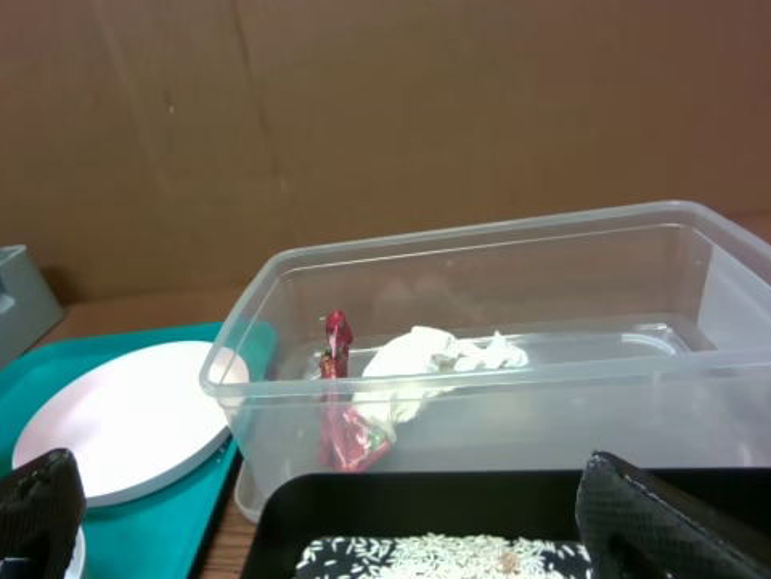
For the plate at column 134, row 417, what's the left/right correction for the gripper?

Left: 16.3 cm

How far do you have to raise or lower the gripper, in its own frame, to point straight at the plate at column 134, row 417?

Down: 20.7 cm

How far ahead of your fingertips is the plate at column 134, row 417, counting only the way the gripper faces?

27.6 cm

